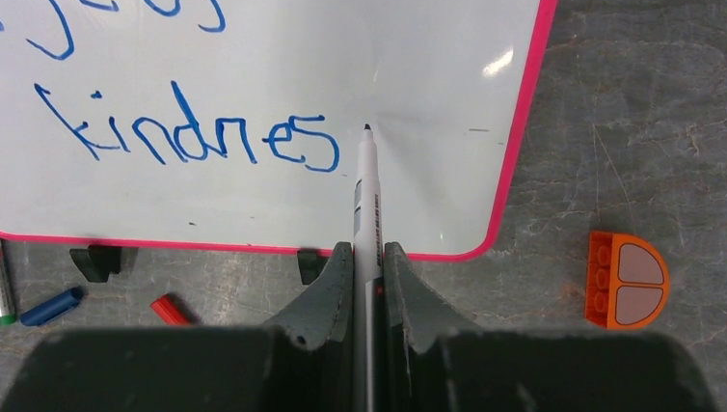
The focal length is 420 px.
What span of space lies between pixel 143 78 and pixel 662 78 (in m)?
0.332

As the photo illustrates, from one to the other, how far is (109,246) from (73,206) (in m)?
0.047

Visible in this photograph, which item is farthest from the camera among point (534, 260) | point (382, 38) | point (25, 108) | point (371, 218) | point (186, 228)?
point (534, 260)

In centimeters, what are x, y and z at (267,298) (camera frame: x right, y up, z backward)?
(-7.0, -6.7, -30.6)

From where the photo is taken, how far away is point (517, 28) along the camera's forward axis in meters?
0.159

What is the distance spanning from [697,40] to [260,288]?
14.25 inches

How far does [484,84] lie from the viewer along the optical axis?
7.01 inches

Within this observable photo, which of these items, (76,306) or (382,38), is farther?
(76,306)

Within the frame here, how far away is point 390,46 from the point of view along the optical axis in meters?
0.171

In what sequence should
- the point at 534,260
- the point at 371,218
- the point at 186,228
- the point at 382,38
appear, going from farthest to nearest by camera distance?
the point at 534,260 → the point at 186,228 → the point at 382,38 → the point at 371,218

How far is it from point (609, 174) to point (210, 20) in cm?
27.3

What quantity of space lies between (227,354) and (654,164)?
0.340 m

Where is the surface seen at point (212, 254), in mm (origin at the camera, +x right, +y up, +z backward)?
(-110, -35, -308)

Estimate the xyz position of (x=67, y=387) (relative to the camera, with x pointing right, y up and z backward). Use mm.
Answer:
(-22, -13, -31)

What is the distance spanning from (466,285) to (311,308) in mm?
234

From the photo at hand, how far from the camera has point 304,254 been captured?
0.889 feet

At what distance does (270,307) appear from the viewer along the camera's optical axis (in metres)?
0.306

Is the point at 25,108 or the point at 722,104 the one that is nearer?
the point at 25,108

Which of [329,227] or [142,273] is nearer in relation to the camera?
[329,227]

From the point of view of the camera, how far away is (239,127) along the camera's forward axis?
0.684ft

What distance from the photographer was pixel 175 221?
267 mm

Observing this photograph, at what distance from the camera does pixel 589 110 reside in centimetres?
29.2

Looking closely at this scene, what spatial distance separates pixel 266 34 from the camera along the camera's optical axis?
172 mm
